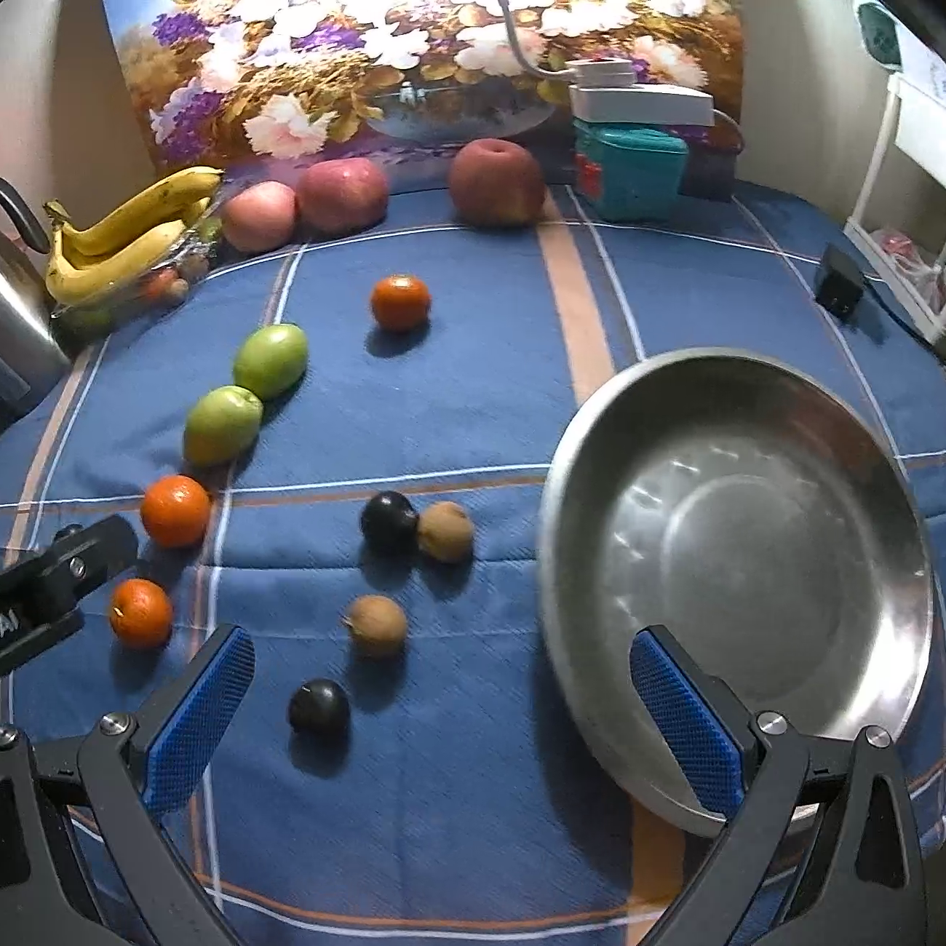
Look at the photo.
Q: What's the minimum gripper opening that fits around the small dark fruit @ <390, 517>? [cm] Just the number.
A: 2.4
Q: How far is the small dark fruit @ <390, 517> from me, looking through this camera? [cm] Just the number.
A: 18.8
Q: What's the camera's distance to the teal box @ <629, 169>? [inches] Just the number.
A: 9.8
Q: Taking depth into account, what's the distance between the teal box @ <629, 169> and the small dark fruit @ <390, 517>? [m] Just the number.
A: 0.315
